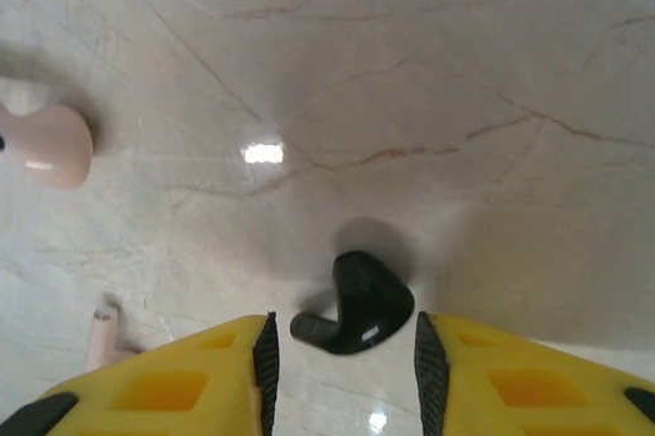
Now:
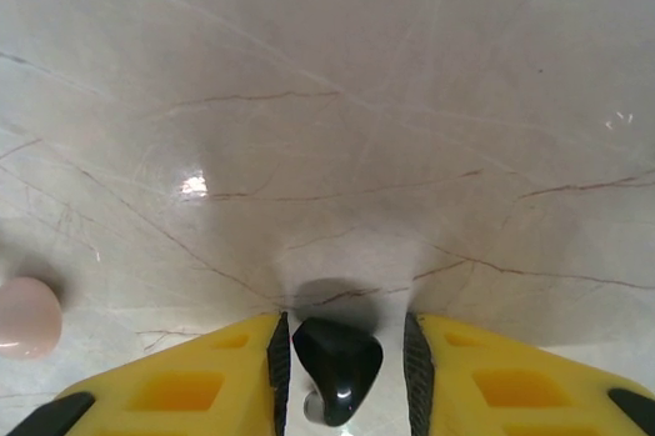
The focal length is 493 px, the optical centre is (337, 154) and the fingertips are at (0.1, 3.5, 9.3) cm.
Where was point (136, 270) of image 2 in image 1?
[169, 107]
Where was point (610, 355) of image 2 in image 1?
out of view
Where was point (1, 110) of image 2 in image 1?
out of view
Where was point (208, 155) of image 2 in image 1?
out of view
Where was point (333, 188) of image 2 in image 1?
[385, 4]
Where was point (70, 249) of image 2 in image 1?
[106, 76]
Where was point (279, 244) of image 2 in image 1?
[319, 80]
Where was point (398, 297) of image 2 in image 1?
[446, 160]
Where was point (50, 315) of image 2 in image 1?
[81, 144]
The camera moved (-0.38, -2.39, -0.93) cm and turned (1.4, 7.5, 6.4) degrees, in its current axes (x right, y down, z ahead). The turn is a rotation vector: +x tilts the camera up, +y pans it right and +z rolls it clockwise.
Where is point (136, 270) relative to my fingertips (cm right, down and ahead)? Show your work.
Match in image 1: (169, 107)
Lens distortion: small
Without the rotation = (169, 107) rotated by (-1.4, -7.5, -6.4) degrees = (90, 141)
Parallax in y = 141 - 270 = -129 px
Pixels from centre = 141 - 154 = -13 px
Depth = (focal length * move down - pixels from centre * move ahead) / parallax = (493 * (-2.39) - (-13) * (-0.93)) / (-129) = (-1178.27 - 12.09) / (-129) = -1190.36 / (-129) = 9.2 cm
Right of the camera = (x - centre x) * depth / focal length = (136 - 337) * 9.2 / 493 = -3.8 cm
Down from the camera = (y - centre y) * depth / focal length = (270 - 154) * 9.2 / 493 = 2.2 cm
Offset = (right, down, depth) - fingertips = (-3.8, 2.2, 9.2) - (0.1, 3.5, 9.3) = (-3.9, -1.3, -0.1) cm
Is that point where the fingertips would close? maybe
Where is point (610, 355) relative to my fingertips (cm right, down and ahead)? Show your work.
Match in image 1: out of view, so can't triangulate
Depth ~ 9.0 cm
Right of the camera = (x - centre x) * depth / focal length = (610 - 337) * 9.0 / 493 = 5.0 cm
Down from the camera = (y - centre y) * depth / focal length = (355 - 154) * 9.0 / 493 = 3.7 cm
Offset = (right, down, depth) - fingertips = (5.0, 3.7, 9.0) - (0.1, 3.5, 9.3) = (4.9, 0.2, -0.3) cm
Is that point where the fingertips would close? maybe
